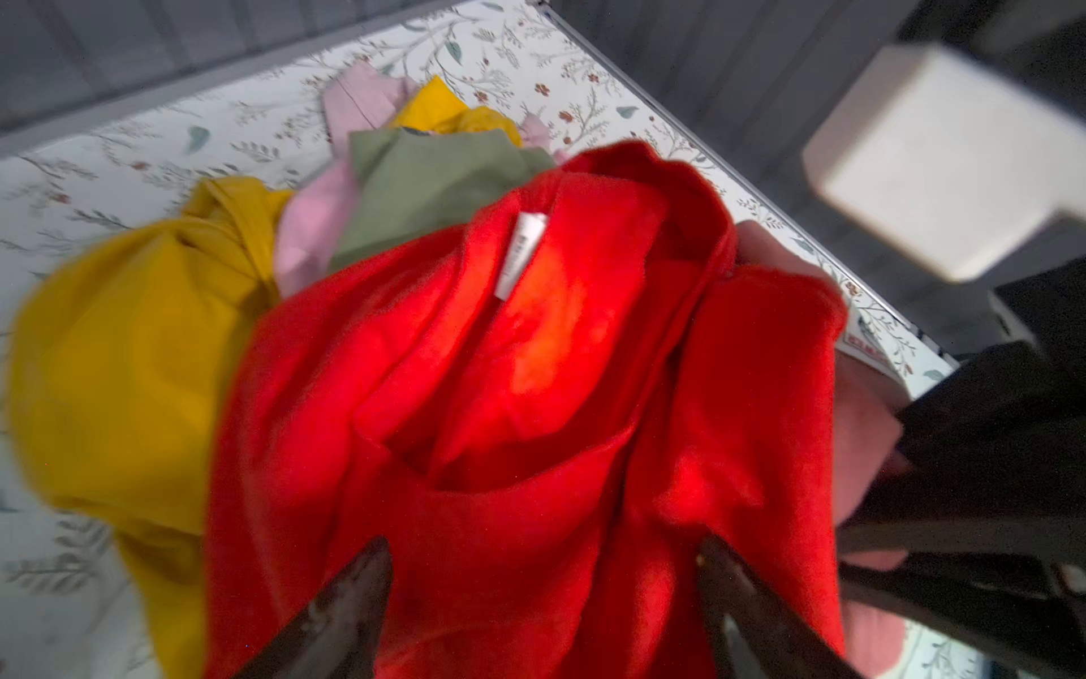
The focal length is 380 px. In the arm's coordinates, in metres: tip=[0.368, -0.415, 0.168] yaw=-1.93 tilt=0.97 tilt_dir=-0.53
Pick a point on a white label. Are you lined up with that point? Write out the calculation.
White label: at (520, 253)
Spot straight below the gripper: (479, 557)
Gap right in the picture ≈ -0.007 m (measured in the arm's xy plane; from this camera angle, the point appears right of the landing spot)
Gap up in the picture ≈ 0.082 m
Picture right, in the arm's axes = (cos(yaw), sin(yaw)) = (cos(-1.93), sin(-1.93)) = (-0.352, -0.936)
Picture up, in the arm's axes = (-sin(yaw), cos(yaw)) = (0.936, -0.352)
Move = gap right × picture right + gap up × picture up = -0.007 × (-0.352, -0.936) + 0.082 × (0.936, -0.352) = (0.079, -0.022) m
Target = tip + move = (0.368, -0.415) + (0.079, -0.022) = (0.447, -0.437) m
Distance to move = √(0.079² + (-0.022)²) = 0.082 m
Lined up (within 0.02 m)? 0.082 ≥ 0.02, so no
